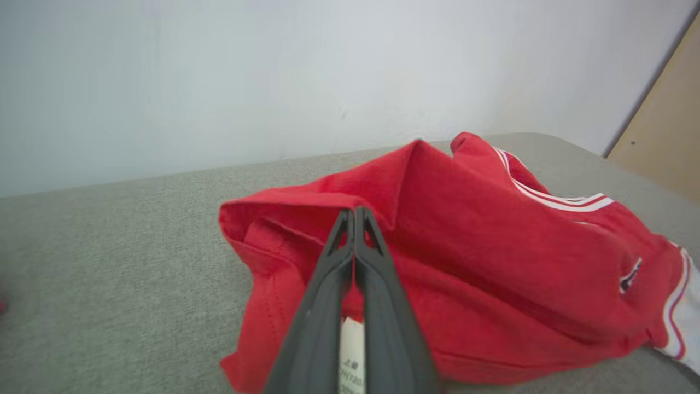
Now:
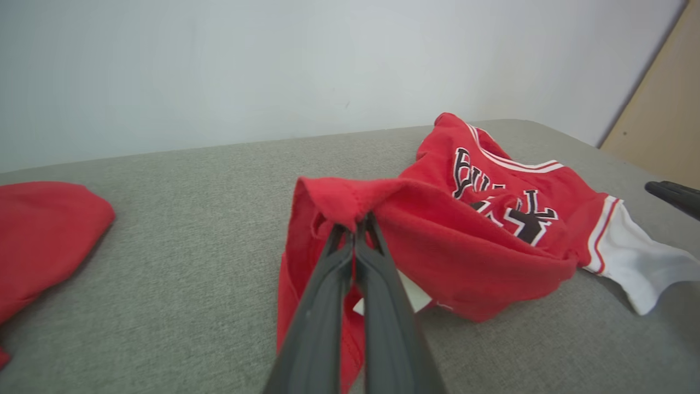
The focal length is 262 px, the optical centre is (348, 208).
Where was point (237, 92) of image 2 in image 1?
[211, 103]
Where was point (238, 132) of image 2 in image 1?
[214, 150]
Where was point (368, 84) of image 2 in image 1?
[367, 93]
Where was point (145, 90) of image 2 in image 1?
[96, 102]
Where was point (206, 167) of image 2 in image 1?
[155, 212]
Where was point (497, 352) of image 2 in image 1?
out of view
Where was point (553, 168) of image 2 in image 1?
[602, 204]
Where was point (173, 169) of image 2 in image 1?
[109, 215]
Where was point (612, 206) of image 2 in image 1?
[689, 263]
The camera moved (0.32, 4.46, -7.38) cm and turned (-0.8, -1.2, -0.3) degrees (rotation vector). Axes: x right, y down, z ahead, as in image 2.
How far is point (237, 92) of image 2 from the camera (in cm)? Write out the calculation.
Match in image 1: (211, 103)
Lens distortion: small
Corrected for the turn = (211, 103) rotated by (0.8, 1.2, 0.3) degrees = (218, 99)
Parallax in x = 218 − 237 = -19 px
Pixels from centre = 218 − 348 = -130 px
Depth = (focal length × move right − pixels from centre × move ahead) / parallax = (262 × 0.32 − (-130) × (-7.38)) / (-19) = (83.84 − 959.4) / (-19) = -875.56 / (-19) = 46.1 cm
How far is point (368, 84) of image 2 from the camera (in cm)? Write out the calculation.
Match in image 1: (367, 93)
Lens distortion: small
Corrected for the turn = (367, 93) rotated by (0.8, 1.2, 0.3) degrees = (373, 89)
Parallax in x = 373 − 368 = 5 px, too small to triangulate
Depth ≈ 54.4 cm
